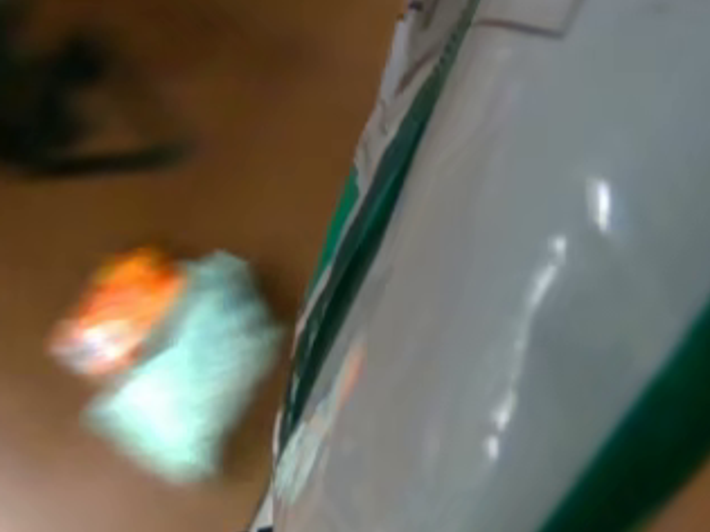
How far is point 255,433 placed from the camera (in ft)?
1.41

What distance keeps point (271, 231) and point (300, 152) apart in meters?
0.06

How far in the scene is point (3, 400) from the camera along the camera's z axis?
18.74 inches

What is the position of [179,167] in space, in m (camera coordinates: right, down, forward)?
(-0.128, -0.070, 0.524)

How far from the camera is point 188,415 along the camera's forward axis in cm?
40.7

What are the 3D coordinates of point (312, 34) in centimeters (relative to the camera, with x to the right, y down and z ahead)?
(-3.3, -17.0, 55.0)

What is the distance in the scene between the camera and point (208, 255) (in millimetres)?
487

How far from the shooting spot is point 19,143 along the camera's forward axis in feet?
0.92

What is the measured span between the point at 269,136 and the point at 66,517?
0.942 ft

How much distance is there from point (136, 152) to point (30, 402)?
0.20 m

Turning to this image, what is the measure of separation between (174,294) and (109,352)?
0.06 metres

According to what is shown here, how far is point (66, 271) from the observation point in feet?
1.67

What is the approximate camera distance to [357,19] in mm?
545

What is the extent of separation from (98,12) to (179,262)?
266mm

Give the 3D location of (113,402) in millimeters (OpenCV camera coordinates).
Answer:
(-143, 81, 419)

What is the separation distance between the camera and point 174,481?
42.7 cm

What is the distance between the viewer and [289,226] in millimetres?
484
